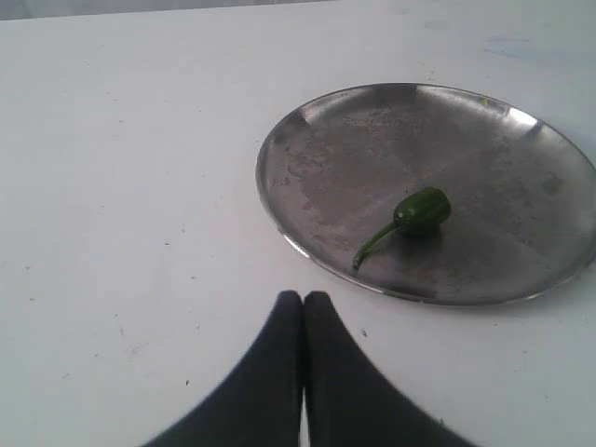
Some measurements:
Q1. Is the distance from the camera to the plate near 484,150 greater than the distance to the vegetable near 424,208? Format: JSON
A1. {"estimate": true}

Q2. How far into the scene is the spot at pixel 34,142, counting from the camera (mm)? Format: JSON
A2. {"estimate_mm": 413}

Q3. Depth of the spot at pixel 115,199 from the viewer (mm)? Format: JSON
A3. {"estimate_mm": 351}

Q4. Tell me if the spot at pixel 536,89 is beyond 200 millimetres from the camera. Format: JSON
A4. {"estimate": true}

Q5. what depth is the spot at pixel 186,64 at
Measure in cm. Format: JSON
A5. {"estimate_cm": 53.9}

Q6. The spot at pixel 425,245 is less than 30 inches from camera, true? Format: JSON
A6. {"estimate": true}

